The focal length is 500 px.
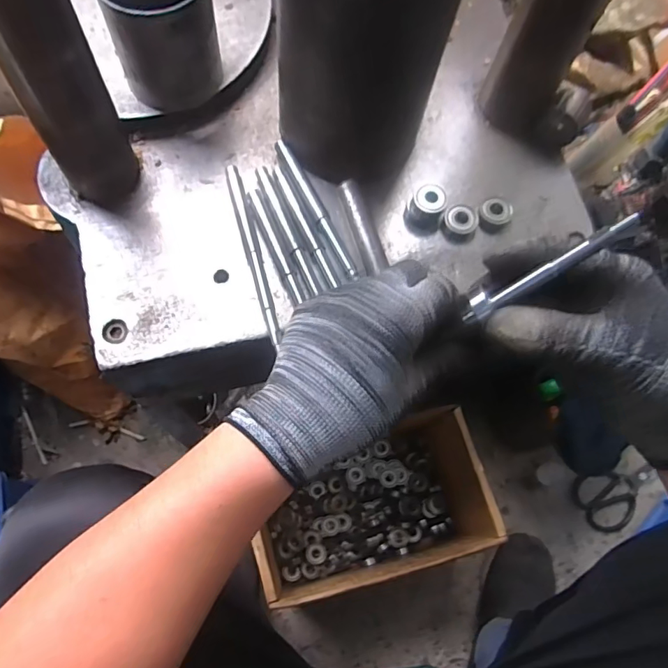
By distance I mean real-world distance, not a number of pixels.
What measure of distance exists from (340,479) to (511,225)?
461 mm

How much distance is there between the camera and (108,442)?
2.641 feet

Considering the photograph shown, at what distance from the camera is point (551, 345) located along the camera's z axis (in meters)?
0.286

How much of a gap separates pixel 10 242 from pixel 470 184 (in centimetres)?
51.0

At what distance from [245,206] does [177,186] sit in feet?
0.230

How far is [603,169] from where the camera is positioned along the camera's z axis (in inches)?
22.50

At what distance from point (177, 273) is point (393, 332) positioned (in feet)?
0.804

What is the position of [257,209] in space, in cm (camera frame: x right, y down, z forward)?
(-7.0, -10.8, 46.1)

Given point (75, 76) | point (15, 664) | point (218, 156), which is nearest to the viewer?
point (15, 664)

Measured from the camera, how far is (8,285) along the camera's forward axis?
601mm

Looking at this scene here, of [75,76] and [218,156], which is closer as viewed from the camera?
[75,76]

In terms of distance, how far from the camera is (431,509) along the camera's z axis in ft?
2.435

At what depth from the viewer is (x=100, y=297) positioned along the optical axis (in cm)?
42.2

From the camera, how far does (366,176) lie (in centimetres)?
49.0

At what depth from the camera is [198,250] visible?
17.90 inches

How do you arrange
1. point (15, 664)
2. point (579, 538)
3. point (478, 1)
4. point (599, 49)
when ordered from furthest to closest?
1. point (579, 538)
2. point (599, 49)
3. point (478, 1)
4. point (15, 664)

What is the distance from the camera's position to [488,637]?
67.0cm

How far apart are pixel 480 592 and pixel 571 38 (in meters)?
0.716

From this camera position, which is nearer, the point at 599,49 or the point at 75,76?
the point at 75,76

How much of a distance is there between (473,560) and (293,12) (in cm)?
76.8

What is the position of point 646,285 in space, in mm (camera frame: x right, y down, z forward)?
(172, -24, 295)

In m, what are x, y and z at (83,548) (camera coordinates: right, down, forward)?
(-0.138, 0.118, 0.250)
